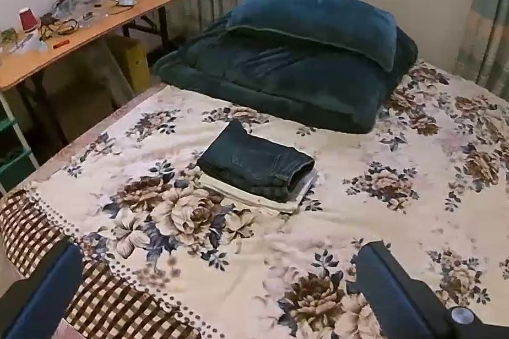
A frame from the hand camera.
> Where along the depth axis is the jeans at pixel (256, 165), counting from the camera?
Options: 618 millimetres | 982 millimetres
982 millimetres
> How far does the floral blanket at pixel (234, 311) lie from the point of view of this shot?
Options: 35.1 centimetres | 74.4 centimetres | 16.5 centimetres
74.4 centimetres
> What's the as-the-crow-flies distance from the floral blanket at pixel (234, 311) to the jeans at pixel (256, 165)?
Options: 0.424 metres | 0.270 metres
0.424 metres
